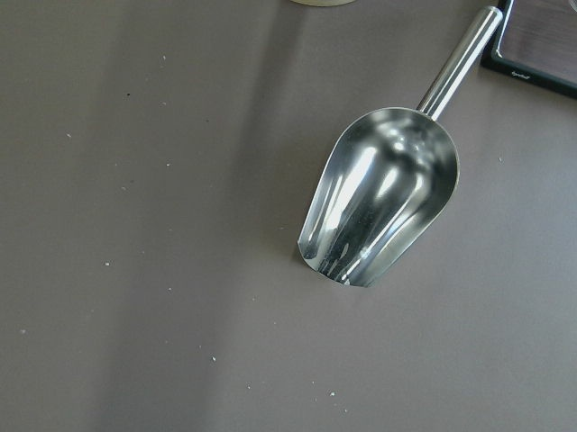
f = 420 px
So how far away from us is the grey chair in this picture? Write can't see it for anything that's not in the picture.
can't see it
